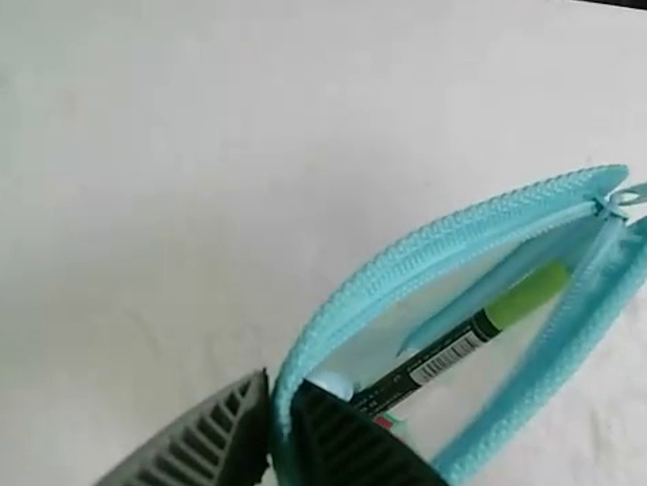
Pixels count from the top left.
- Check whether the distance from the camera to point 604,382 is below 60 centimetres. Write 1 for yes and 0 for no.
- 1
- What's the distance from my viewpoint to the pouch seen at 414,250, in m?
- approximately 0.138 metres
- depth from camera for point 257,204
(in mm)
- approximately 379 millimetres
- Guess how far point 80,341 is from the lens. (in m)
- approximately 0.338 metres
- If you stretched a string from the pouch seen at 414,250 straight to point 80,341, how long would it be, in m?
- approximately 0.259 metres
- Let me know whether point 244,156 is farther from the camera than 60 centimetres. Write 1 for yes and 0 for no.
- 0
